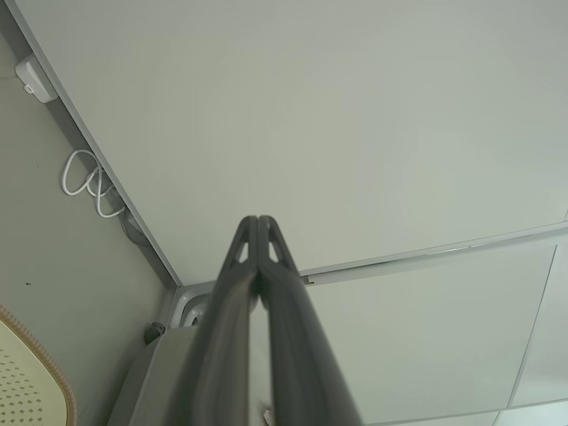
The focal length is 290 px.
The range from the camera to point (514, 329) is 1120 mm.
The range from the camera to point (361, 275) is 957 mm.
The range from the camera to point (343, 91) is 638 mm.
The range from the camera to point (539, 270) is 949 mm.
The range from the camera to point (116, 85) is 608 mm.
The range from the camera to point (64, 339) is 573 mm.
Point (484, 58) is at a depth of 606 mm.
